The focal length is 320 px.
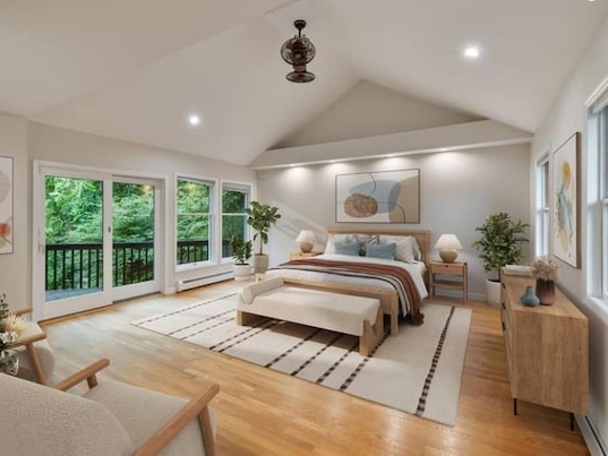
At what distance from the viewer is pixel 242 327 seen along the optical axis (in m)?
3.65

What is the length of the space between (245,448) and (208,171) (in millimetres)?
5043

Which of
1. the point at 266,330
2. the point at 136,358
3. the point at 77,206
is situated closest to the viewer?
the point at 136,358

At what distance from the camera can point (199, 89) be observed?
13.9 ft

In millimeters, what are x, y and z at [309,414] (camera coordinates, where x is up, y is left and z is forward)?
(-1232, -35, 2088)

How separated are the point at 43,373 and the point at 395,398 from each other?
246cm

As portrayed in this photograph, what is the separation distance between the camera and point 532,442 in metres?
1.85

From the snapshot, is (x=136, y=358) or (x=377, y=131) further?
(x=377, y=131)

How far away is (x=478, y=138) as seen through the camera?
4.70m

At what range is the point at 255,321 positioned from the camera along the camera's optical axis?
382 cm

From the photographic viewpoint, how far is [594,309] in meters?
1.98

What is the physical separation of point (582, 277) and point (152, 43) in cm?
342

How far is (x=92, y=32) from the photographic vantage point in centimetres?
207

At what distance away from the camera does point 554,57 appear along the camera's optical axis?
2456mm

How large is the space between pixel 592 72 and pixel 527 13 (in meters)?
0.57

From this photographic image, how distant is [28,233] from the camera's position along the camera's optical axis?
3.61 meters

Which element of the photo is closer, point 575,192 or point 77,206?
point 575,192

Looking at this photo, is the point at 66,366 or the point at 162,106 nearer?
the point at 66,366

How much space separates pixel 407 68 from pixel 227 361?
4.03 metres

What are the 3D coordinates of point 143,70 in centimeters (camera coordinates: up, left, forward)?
(181, 185, 358)

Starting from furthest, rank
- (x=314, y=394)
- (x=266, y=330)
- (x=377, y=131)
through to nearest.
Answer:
(x=377, y=131), (x=266, y=330), (x=314, y=394)

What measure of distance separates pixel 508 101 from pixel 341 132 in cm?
301

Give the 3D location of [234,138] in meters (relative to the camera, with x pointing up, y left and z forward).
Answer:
(1.63, 1.27, 5.74)
